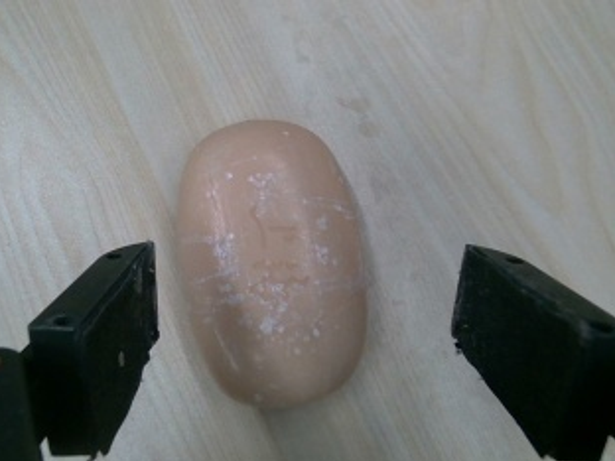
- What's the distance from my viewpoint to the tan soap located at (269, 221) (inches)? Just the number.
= 5.1
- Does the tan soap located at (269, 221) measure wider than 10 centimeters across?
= no
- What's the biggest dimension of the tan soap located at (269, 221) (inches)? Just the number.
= 3.6
